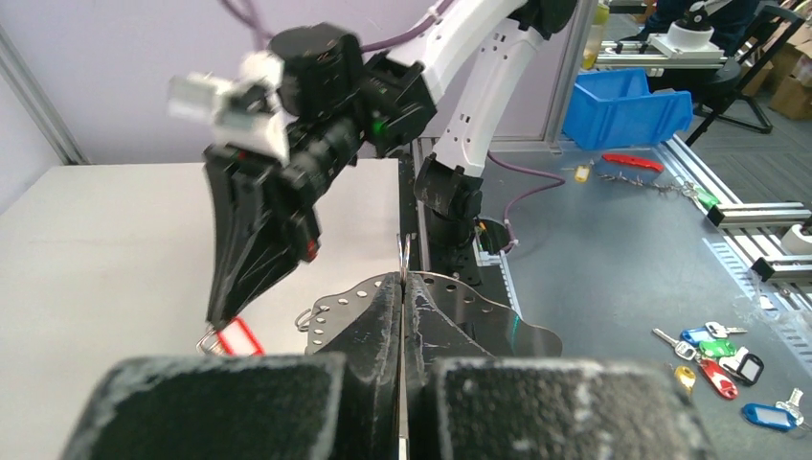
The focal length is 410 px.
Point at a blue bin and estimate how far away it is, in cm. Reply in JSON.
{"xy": [619, 115], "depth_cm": 80.9}
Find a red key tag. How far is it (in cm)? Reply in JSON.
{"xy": [720, 380], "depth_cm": 49.0}
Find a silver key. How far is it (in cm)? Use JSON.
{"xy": [684, 349], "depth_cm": 52.1}
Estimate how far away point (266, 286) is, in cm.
33.3
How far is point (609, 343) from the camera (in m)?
0.53
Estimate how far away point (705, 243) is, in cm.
66.6
